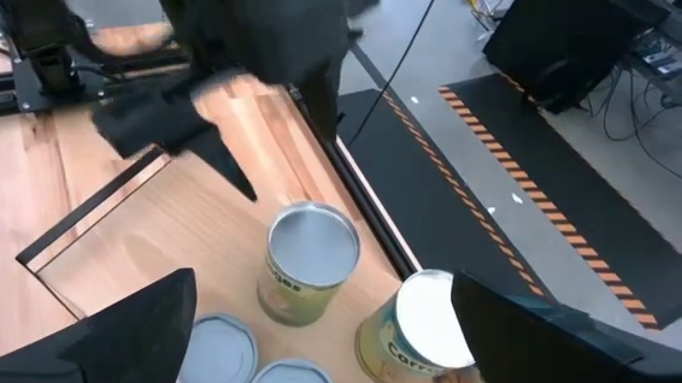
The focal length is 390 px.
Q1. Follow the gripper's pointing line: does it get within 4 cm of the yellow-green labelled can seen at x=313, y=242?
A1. no

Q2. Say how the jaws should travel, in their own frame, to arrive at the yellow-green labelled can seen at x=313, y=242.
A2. right by 0.4 cm; down by 6.2 cm; forward by 16.2 cm

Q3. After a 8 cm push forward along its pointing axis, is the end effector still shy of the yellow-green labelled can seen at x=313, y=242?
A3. yes

